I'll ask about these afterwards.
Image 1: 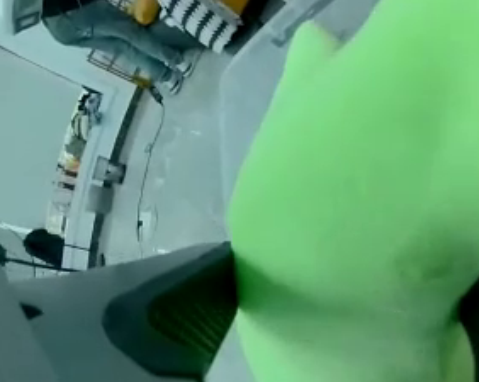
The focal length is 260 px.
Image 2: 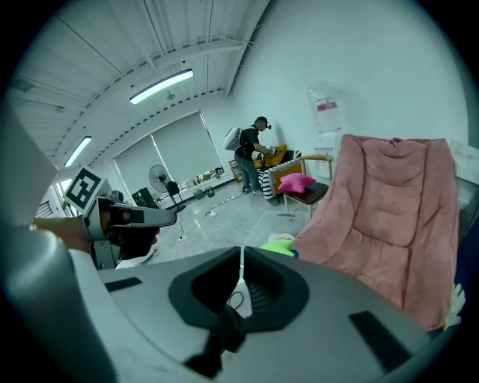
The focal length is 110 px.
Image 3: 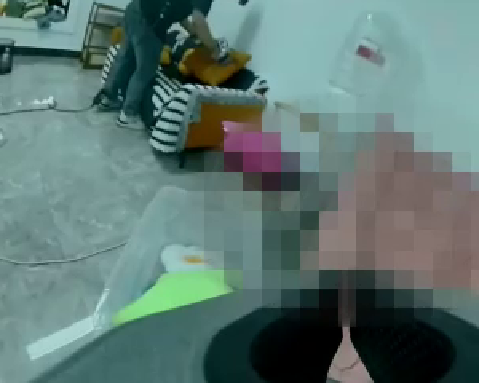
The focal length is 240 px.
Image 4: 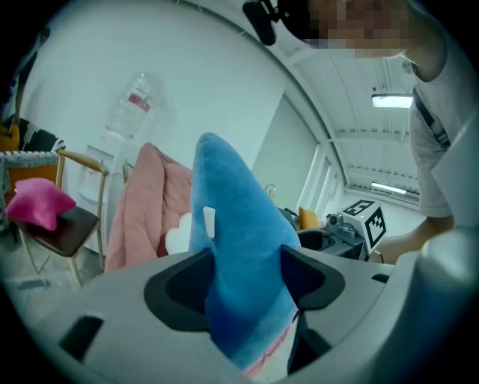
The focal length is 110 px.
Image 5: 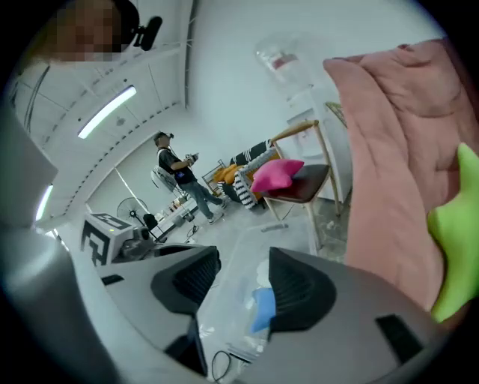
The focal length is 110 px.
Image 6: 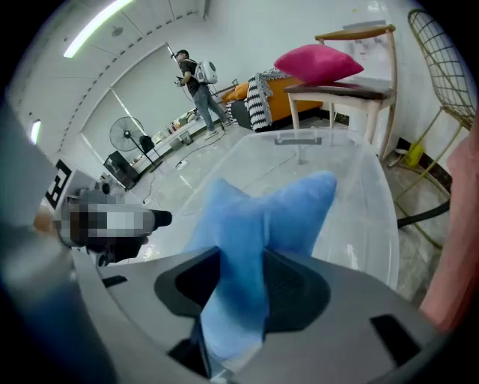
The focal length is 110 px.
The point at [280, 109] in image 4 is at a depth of 1.43m.
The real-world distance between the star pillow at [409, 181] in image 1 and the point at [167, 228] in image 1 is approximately 1.41m.
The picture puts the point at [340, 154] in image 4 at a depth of 2.31m.
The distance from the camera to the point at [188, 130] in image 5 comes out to 2.75m.
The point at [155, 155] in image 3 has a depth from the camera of 1.69m.
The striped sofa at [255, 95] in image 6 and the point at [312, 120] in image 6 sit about 0.67m from each other.
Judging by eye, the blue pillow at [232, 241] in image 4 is 0.10m from the camera.
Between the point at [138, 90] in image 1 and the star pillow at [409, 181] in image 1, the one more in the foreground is the star pillow at [409, 181] in image 1.
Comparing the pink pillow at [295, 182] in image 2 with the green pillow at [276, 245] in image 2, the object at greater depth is the pink pillow.
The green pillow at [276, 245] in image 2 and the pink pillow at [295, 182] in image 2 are 0.54m apart.
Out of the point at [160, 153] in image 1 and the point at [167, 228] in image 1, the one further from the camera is the point at [160, 153] in image 1.
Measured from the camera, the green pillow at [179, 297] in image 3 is 0.70m away.
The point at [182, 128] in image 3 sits 1.46m from the camera.
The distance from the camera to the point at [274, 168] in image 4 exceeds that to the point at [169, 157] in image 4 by 1.12m.
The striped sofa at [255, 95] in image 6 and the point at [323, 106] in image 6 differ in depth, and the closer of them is the striped sofa at [255, 95] in image 6.
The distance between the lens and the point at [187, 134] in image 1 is 1.41m.
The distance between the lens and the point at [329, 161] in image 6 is 0.33m.
